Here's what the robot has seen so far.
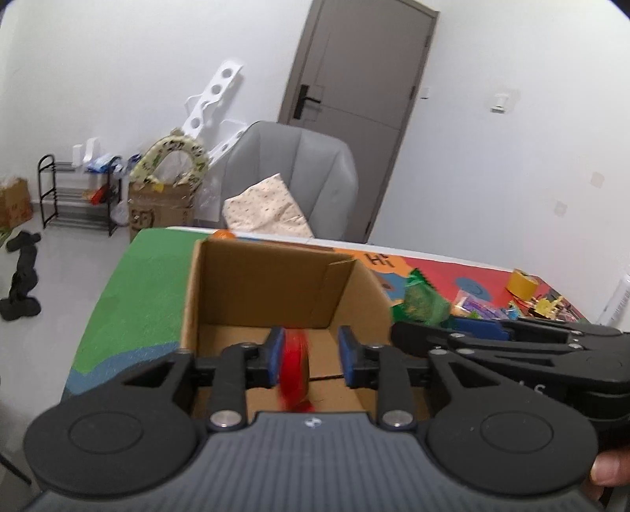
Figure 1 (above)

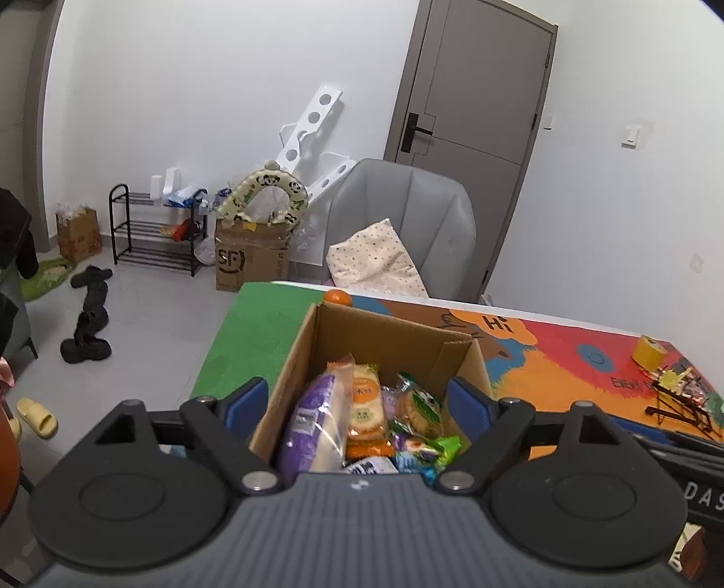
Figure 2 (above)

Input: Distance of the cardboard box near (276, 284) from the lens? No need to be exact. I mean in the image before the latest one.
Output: 0.28 m
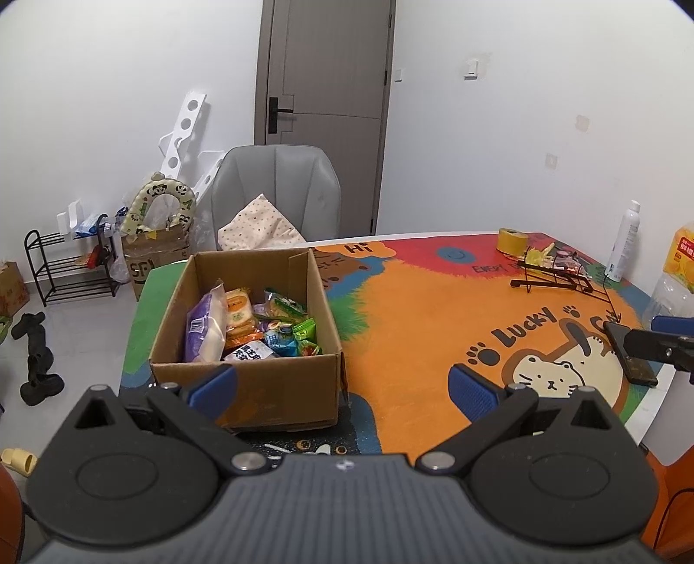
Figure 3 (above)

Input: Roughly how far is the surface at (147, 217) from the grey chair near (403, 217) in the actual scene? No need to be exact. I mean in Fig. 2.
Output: 1.71 m
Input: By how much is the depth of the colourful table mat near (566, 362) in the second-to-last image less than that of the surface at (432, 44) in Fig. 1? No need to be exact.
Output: 1.04 m
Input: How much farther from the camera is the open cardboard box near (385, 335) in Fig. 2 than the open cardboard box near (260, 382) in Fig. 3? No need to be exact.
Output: 0.08 m
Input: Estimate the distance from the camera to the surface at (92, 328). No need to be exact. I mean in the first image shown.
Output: 0.23 m
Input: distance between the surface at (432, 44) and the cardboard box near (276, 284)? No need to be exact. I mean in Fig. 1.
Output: 2.20 m
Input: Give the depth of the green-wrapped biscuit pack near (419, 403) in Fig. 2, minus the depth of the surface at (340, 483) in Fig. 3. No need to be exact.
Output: 0.24 m
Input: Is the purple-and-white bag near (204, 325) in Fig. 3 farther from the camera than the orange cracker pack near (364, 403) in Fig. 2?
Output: yes
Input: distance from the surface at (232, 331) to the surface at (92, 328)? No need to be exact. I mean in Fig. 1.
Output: 0.15 m
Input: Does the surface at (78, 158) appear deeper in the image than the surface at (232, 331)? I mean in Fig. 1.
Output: yes
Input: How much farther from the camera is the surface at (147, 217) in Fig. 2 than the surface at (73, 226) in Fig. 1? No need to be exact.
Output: 0.26 m
